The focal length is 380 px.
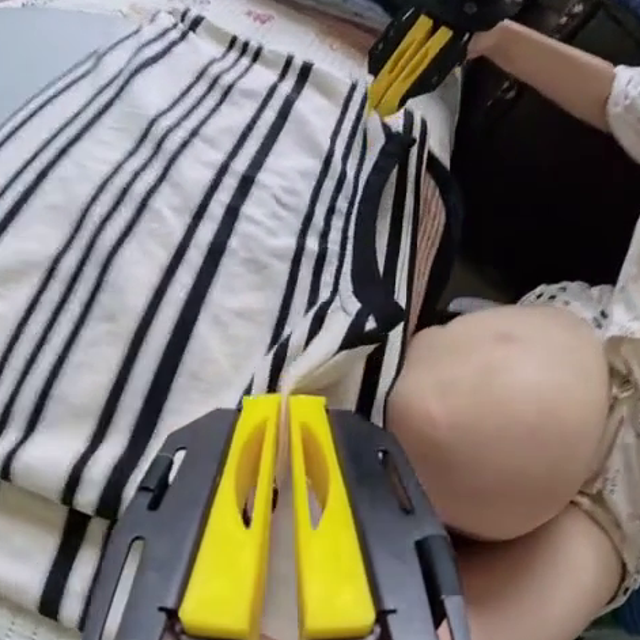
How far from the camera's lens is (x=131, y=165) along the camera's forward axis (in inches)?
13.95

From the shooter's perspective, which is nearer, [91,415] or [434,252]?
[91,415]

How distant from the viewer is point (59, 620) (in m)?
0.166

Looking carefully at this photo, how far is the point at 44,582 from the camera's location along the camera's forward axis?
175mm

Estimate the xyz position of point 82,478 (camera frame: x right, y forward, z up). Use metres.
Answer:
(-0.167, 0.218, -0.107)

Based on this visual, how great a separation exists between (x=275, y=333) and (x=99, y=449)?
0.553 ft

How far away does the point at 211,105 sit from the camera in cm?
43.9

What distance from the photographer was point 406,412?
0.322m

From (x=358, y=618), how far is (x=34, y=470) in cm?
26.5

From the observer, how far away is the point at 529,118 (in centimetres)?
94.2

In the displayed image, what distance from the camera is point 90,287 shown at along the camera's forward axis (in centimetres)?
28.3

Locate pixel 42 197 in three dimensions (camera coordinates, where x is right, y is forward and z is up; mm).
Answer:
(-260, 303, 130)

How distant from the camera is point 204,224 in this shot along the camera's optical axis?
35.2 cm

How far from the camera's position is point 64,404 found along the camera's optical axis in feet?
0.776

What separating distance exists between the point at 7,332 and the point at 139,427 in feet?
0.451

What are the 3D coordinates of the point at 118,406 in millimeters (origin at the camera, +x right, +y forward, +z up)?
(-148, 252, -60)

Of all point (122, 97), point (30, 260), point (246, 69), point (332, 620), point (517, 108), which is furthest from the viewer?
point (517, 108)

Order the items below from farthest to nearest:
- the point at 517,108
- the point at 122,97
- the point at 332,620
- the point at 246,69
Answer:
1. the point at 517,108
2. the point at 246,69
3. the point at 122,97
4. the point at 332,620

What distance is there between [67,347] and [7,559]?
0.549ft

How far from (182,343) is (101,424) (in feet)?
0.297

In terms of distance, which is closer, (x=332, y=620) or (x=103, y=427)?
(x=332, y=620)

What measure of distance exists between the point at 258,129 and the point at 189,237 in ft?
0.641

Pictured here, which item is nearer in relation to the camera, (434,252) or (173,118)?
(173,118)
